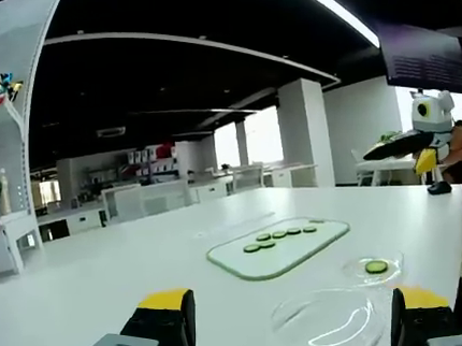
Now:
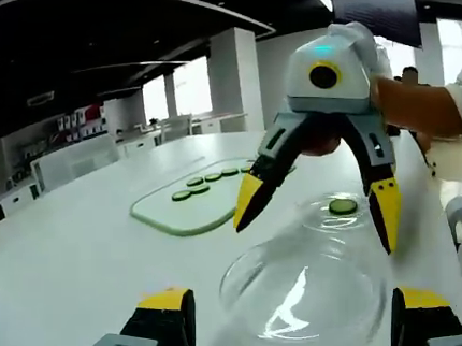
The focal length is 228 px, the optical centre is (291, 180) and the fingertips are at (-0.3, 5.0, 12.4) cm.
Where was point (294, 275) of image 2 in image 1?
[329, 316]
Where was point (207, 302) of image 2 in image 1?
[262, 333]
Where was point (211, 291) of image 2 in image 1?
[265, 320]
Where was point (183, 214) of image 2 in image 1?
[252, 263]
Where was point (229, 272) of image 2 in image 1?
[281, 308]
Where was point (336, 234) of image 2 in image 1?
[368, 289]
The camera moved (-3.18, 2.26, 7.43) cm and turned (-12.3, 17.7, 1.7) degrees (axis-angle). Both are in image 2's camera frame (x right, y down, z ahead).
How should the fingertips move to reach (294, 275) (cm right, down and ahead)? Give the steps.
Same point in image 1: (329, 316)
Lens distortion: too large to triangulate
Depth by eye ≈ 16.9 cm
Right of the camera ≈ 0.2 cm
Down from the camera ≈ 7.5 cm
Offset = (right, down, depth) - fingertips = (0.2, 7.5, 16.9) - (-0.3, 5.0, 12.4) = (0.5, 2.5, 4.5) cm
If I closed now, would that point be between the fingertips? no
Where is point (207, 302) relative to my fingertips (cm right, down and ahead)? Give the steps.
Same point in image 1: (262, 333)
Lens distortion: too large to triangulate
Depth by eye ≈ 14.4 cm
Right of the camera ≈ -6.2 cm
Down from the camera ≈ 9.1 cm
Offset = (right, down, depth) - fingertips = (-6.2, 9.1, 14.4) - (-0.3, 5.0, 12.4) = (-5.9, 4.1, 2.0) cm
If I closed now, would that point be between the fingertips? no
